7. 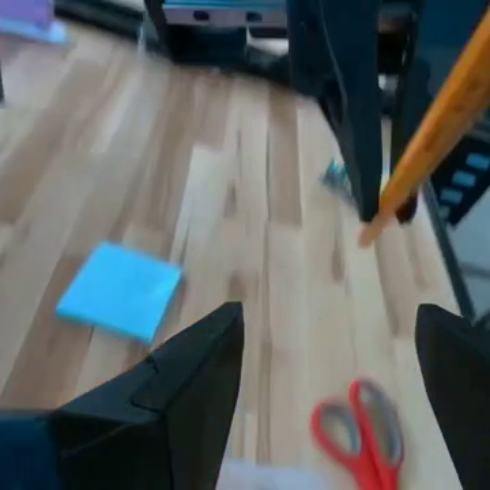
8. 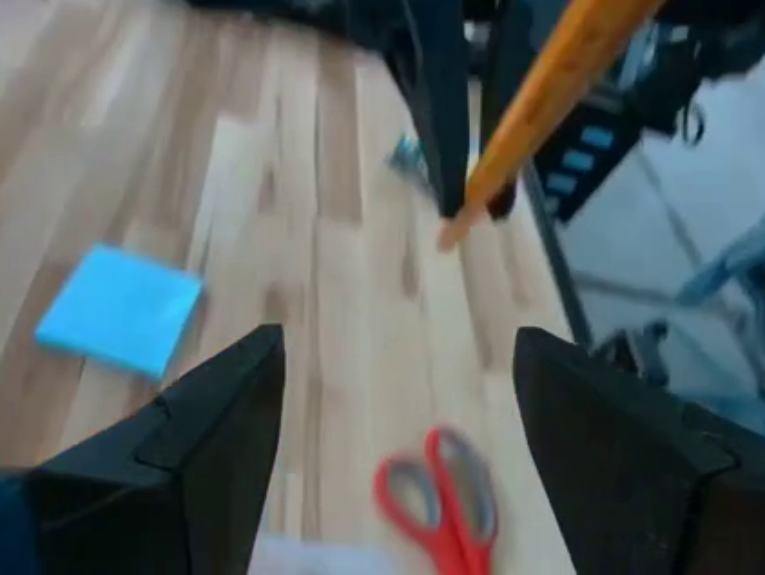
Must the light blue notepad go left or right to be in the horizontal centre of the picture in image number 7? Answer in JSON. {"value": "right"}
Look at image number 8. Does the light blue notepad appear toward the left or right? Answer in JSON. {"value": "left"}
